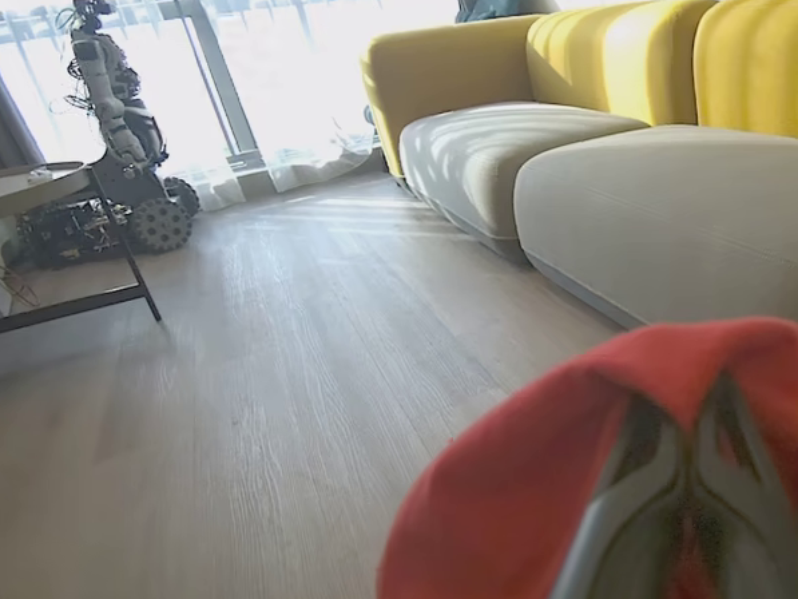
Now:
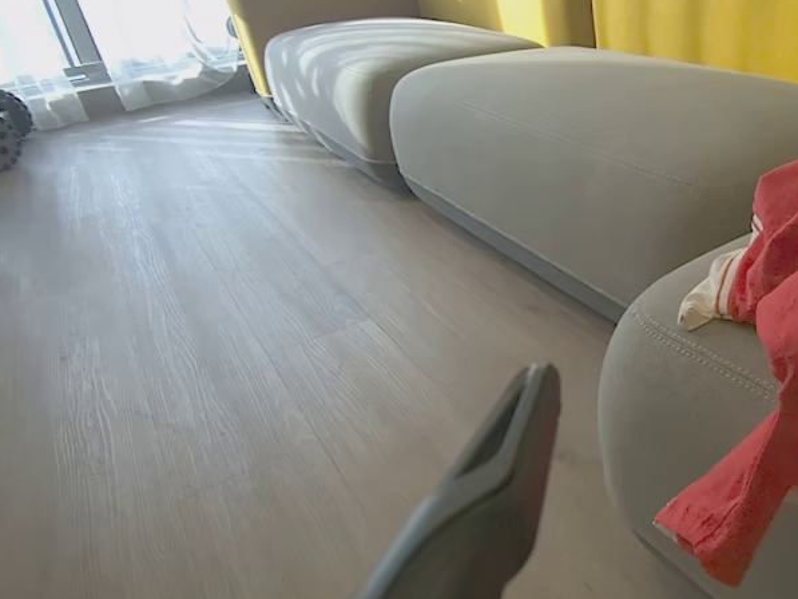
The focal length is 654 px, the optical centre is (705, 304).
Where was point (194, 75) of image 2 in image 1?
[335, 158]
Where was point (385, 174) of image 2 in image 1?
[507, 248]
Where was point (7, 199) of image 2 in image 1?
[181, 276]
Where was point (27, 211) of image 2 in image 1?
[198, 286]
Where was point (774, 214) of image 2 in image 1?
out of view
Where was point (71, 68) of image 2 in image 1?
[232, 156]
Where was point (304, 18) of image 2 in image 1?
[433, 106]
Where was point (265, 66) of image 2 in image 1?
[400, 151]
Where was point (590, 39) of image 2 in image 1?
[692, 116]
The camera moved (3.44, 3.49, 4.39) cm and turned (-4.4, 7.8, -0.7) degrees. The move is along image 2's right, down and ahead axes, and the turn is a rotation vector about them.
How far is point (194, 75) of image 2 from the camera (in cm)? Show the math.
Same point in image 1: (335, 158)
Lens distortion: too large to triangulate
Depth by eye ≈ 304.7 cm
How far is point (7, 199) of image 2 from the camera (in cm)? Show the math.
Same point in image 1: (181, 276)
Lens distortion: too large to triangulate
Depth by eye ≈ 197.5 cm
